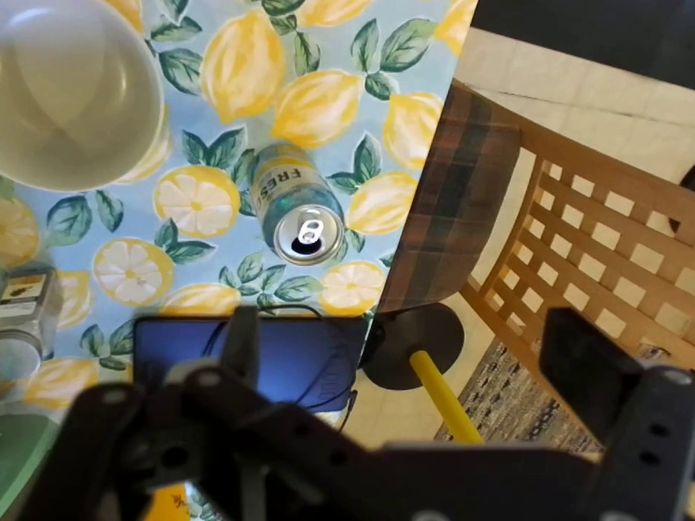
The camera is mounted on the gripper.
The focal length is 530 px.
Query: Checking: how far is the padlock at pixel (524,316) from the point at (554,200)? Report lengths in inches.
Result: Padlock not visible
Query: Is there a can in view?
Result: Yes
